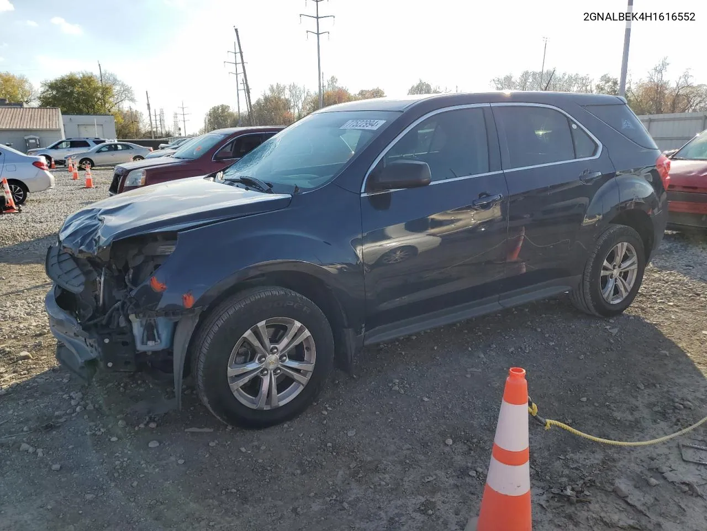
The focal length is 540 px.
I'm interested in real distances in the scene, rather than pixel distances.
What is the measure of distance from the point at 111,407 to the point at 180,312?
3.68ft

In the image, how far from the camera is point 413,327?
367 cm

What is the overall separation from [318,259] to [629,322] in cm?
323

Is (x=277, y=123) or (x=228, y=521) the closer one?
(x=228, y=521)

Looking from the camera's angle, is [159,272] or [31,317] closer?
[159,272]

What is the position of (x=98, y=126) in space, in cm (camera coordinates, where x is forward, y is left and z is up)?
(5619, 2675, 1455)

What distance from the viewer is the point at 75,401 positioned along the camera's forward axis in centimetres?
353

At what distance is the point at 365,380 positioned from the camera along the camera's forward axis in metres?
3.87

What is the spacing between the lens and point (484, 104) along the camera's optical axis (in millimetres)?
3998

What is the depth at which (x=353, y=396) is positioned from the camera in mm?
3650

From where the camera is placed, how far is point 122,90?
255 ft

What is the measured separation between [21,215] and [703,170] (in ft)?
40.7

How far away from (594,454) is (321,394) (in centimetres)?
171

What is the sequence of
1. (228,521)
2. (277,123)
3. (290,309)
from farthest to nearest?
(277,123)
(290,309)
(228,521)

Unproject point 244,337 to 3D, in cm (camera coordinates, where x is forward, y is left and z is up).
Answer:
(302, 61, -40)

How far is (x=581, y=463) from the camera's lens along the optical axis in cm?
292

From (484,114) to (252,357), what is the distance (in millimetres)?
2418

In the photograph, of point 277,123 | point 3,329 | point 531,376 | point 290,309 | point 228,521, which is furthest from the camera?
point 277,123

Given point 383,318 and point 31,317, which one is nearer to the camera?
point 383,318

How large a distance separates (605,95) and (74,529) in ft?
17.2

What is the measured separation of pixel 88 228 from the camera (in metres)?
3.34

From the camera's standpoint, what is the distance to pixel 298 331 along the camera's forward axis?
3.19m

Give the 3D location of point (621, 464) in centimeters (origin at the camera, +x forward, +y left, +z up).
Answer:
(291, -145, -108)
